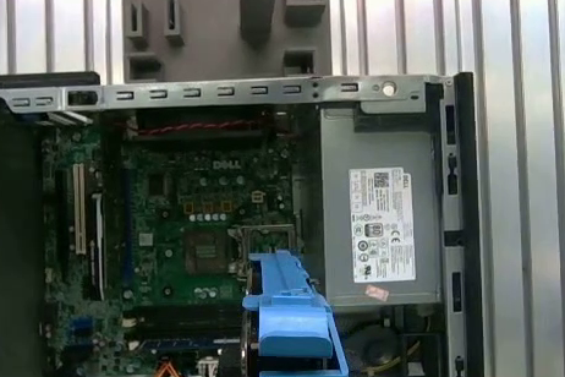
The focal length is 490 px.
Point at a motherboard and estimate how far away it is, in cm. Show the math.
Position in the image: (157, 219)
Edges: (45, 249), (297, 247)
Apparent size = sqrt((297 - 45)**2 + (249 - 247)**2) = 252 px
Real size ~ 24.3 cm
Depth = focal length * real size / apparent size = 490 * 24.3 / 252 = 47.2 cm
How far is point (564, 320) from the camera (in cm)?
49.3
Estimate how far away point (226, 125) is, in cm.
33.0
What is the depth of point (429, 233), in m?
0.331
